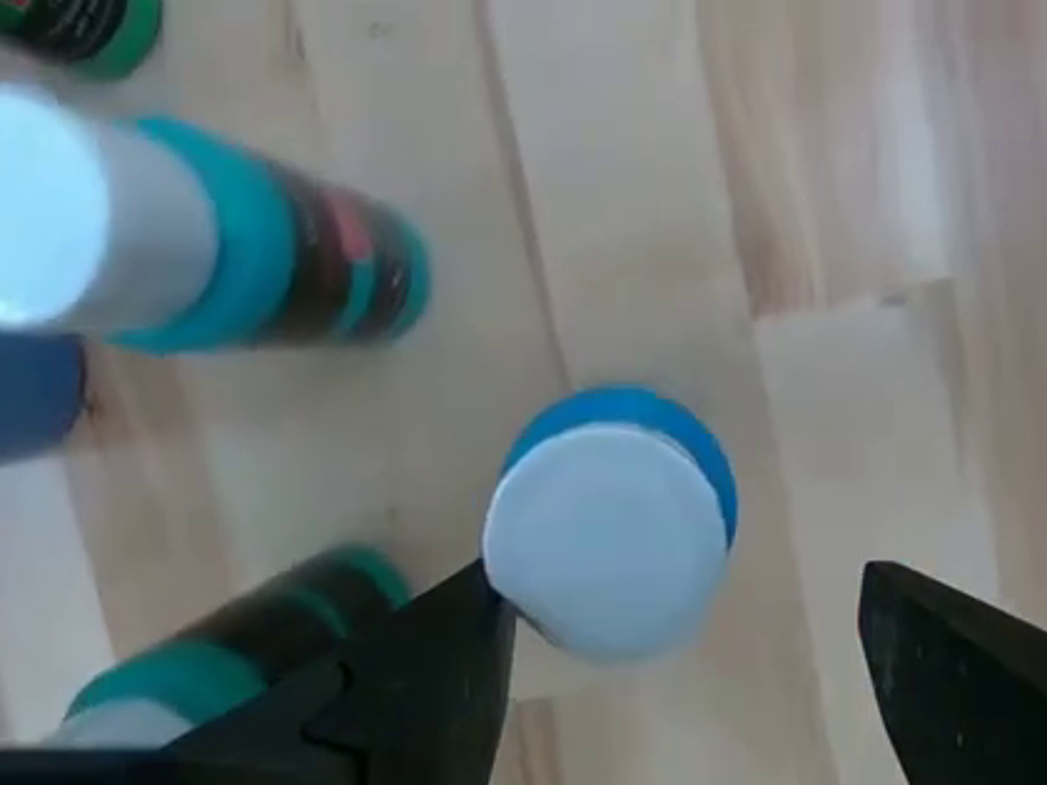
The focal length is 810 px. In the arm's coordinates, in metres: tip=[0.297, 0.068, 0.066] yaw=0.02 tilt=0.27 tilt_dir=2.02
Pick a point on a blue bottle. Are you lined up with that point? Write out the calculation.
Blue bottle: at (614, 534)
Going straight down, the gripper lands at: (694, 590)
Offset right in the image: about -0.009 m
Offset up in the image: about 0.011 m
Image right, in the arm's axes = (cos(yaw), sin(yaw)) = (cos(0.02), sin(0.02)) = (1.000, 0.020)
Image up, in the arm's axes = (-sin(yaw), cos(yaw)) = (-0.020, 1.000)
Move = offset right * image right + offset up * image up = -0.009 * (1.000, 0.020) + 0.011 * (-0.020, 1.000) = (-0.009, 0.011) m
New position = tip + move = (0.297, 0.068) + (-0.009, 0.011) = (0.288, 0.079) m
Length of the move = sqrt((-0.009)^2 + 0.011^2) = 0.014 m
Lined up (within 0.02 m)? 0.014 < 0.02, so yes
